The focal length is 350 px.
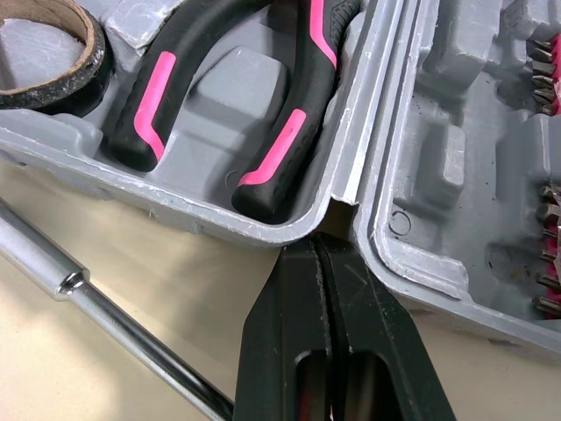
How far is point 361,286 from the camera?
69mm

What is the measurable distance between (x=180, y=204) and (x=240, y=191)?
18 millimetres

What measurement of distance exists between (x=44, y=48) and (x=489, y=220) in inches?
5.76

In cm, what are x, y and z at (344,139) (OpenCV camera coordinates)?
(1.6, -2.0, 9.2)

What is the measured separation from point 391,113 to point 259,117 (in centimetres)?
3.9

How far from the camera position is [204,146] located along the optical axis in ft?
0.328

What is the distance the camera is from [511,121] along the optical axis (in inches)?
5.20

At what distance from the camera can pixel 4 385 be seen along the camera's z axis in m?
0.080

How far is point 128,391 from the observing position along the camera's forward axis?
83 mm

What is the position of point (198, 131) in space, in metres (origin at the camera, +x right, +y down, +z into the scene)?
(-0.025, -0.024, 0.101)

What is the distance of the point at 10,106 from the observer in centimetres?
8.2

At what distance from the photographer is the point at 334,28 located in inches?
4.51

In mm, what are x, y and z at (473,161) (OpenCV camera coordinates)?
(69, -18, 123)

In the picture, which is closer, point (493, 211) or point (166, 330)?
point (166, 330)

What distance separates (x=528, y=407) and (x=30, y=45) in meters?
0.172

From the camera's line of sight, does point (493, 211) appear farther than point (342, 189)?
Yes

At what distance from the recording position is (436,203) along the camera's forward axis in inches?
4.28

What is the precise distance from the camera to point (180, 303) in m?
0.094

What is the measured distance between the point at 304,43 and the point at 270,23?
0.021 meters
